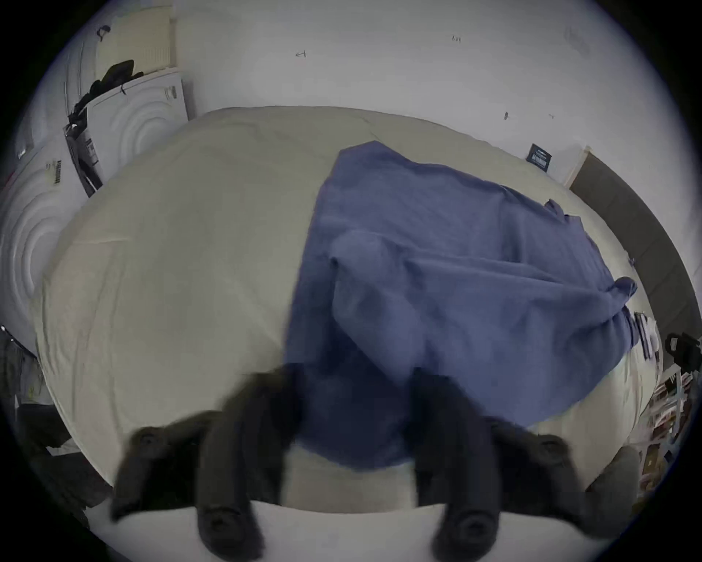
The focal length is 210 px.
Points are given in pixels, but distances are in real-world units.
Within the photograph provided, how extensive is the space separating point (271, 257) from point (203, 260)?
63 millimetres

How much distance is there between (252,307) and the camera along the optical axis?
12.8cm

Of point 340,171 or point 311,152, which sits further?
point 311,152

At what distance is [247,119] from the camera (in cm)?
44.8

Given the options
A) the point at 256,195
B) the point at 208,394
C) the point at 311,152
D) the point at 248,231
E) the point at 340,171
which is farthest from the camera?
the point at 311,152

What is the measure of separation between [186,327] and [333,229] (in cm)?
14.0

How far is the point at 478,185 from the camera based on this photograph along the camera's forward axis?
0.820 ft

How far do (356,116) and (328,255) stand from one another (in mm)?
611

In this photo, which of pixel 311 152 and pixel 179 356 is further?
pixel 311 152

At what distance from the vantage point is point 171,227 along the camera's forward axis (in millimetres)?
164

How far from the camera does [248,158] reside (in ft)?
0.84

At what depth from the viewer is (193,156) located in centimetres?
27.4

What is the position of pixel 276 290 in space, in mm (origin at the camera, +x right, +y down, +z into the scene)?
(-52, 6, 138)

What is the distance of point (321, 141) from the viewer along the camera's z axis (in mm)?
308

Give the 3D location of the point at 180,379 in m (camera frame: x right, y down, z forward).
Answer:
(-0.109, 0.063, 0.093)

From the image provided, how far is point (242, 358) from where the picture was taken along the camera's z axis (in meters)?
0.11

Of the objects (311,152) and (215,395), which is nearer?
(215,395)

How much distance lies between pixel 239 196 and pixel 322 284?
149 mm

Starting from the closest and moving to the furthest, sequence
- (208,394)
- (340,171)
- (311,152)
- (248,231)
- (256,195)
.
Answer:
(208,394)
(248,231)
(256,195)
(340,171)
(311,152)

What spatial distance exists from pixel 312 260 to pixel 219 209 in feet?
0.42

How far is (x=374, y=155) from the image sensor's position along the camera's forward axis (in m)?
0.24

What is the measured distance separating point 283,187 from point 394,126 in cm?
46.7

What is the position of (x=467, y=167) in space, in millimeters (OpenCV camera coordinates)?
(232, -229, 333)
